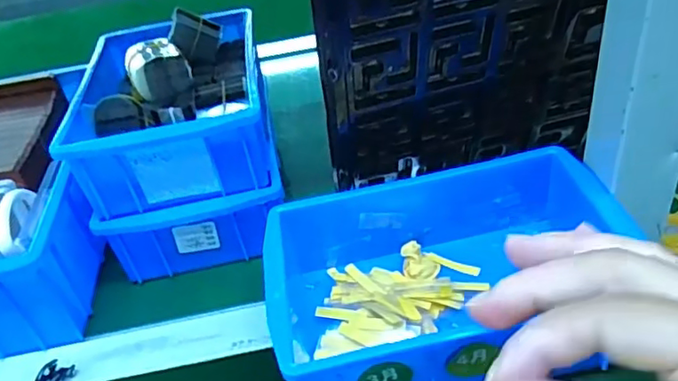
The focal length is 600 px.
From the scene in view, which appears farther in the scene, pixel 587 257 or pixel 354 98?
pixel 354 98

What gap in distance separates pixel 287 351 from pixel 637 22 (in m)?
0.234

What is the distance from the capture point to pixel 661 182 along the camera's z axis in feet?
1.132

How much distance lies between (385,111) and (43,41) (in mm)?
876

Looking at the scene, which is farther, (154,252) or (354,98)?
(154,252)

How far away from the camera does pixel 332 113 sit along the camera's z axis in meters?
0.366

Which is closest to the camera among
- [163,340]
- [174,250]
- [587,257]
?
[587,257]

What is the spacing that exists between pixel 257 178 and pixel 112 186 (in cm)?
9.5

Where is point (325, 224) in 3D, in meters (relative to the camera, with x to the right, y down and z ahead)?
(-0.009, 0.023, 0.403)

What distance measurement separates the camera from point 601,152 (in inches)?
13.92

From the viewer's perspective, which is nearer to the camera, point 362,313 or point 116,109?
point 362,313

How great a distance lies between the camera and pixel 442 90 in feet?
1.249

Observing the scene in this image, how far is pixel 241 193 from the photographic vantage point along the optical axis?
1.353ft

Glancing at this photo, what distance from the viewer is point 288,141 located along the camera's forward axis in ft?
1.991

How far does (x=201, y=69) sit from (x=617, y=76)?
32.0 cm

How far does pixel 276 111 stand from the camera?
596mm

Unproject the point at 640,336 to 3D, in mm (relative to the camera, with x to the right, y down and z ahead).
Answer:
(78, 38, 153)

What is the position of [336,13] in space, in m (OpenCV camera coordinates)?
(-0.001, -0.091, 0.314)

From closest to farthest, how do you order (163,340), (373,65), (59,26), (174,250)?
1. (373,65)
2. (163,340)
3. (174,250)
4. (59,26)

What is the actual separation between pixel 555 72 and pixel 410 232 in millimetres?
143

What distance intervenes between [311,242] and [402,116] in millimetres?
103

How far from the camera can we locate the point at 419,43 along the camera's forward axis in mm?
345

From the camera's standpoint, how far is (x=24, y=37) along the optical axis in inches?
40.16
